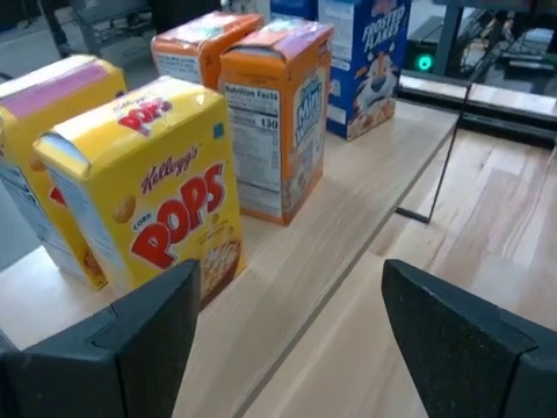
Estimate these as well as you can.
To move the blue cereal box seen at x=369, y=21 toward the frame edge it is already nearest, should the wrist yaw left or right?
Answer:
left
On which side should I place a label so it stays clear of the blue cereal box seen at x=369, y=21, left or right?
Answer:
left
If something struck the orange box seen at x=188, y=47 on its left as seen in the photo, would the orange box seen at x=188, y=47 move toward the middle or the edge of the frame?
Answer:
the middle
